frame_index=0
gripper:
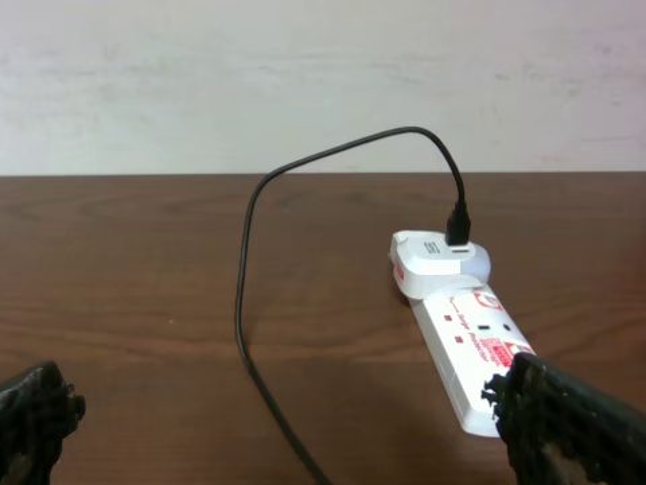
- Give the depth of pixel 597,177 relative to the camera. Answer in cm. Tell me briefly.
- Pixel 597,177 appears at a camera distance of 63.5 cm.
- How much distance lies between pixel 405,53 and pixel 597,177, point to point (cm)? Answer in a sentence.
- The vector from pixel 405,53 to pixel 597,177 has a length of 31.8 cm.
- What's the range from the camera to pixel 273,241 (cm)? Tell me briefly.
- Looking through the camera, pixel 273,241 is about 44.7 cm away.
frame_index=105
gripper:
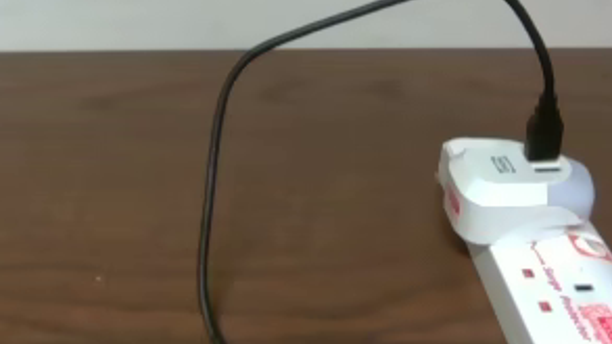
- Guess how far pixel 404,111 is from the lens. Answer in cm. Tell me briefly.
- The camera sees pixel 404,111 at a depth of 50.0 cm.
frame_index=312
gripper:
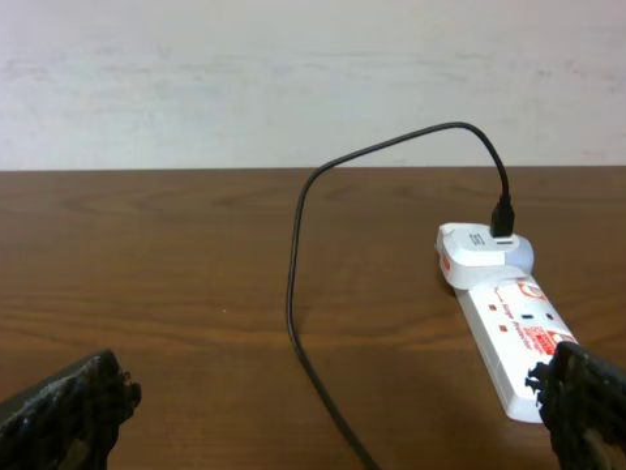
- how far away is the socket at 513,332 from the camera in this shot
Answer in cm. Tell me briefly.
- The socket at 513,332 sits 29.0 cm from the camera.
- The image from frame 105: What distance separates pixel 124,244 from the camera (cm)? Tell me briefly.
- From the lens, pixel 124,244 is about 37.0 cm away.
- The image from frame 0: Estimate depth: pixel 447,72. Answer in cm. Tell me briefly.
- Looking through the camera, pixel 447,72 is about 56.8 cm away.
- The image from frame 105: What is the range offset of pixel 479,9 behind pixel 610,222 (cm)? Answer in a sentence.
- The depth offset of pixel 479,9 relative to pixel 610,222 is 19.7 cm.
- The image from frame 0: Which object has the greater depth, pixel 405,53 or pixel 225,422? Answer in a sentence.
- Of pixel 405,53 and pixel 225,422, the one farther from the camera is pixel 405,53.
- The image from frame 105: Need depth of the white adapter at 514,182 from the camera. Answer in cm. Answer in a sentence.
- The distance from the camera to the white adapter at 514,182 comes out to 34.0 cm.
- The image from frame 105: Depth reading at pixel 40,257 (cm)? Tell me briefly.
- In camera coordinates, pixel 40,257 has a depth of 36.0 cm.
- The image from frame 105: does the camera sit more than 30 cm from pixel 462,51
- yes
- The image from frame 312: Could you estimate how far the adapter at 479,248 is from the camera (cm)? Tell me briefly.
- The adapter at 479,248 sits 33.0 cm from the camera.
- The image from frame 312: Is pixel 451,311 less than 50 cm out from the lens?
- yes
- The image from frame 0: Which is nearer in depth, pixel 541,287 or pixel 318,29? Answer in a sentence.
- Measured from the camera, the closer of pixel 541,287 and pixel 318,29 is pixel 541,287.
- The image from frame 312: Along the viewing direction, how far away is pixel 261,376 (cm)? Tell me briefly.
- In camera coordinates, pixel 261,376 has a depth of 29.5 cm.
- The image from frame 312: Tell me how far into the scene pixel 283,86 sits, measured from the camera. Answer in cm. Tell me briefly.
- The camera sees pixel 283,86 at a depth of 56.0 cm.
